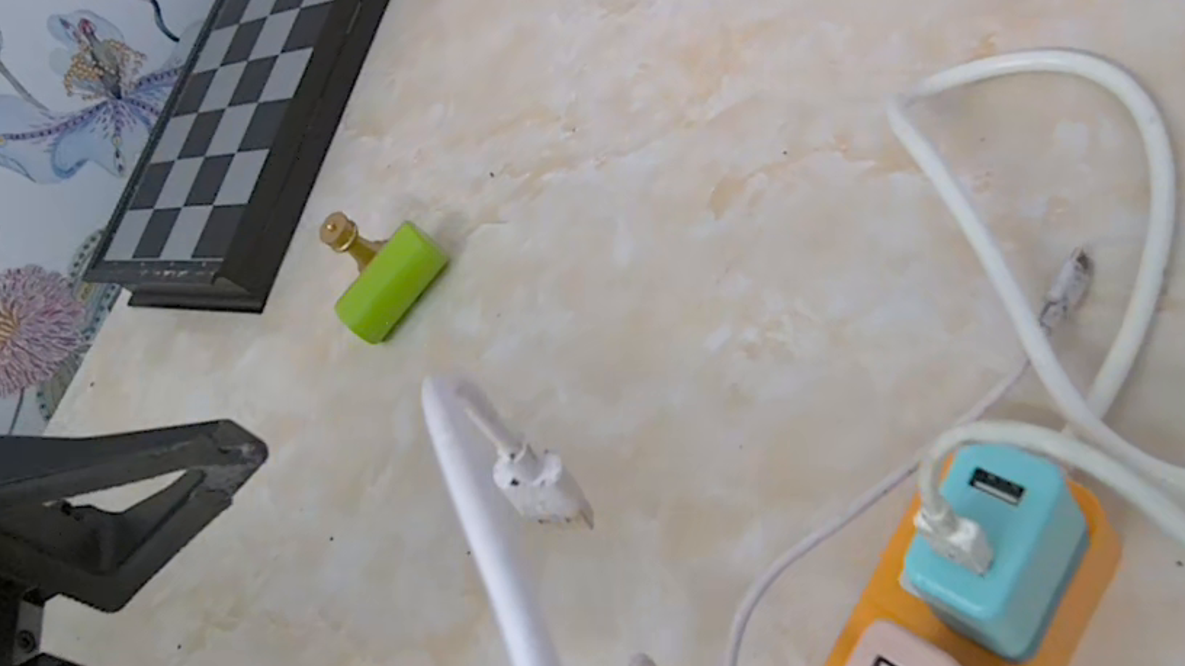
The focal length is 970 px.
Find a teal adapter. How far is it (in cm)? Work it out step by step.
Pixel: (1005, 489)
Edge pixels: (957, 631), (1040, 459)
Size in pixels = sqrt((1040 - 957)^2 + (631 - 459)^2) = 191 px
Actual size ≈ 4.4 cm
Distance from the camera = focal length * actual size / size in pixels = 970 * 4.4 / 191 = 22.3 cm
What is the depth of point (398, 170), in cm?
57.0
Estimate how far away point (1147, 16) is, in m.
0.350
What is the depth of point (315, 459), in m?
0.503
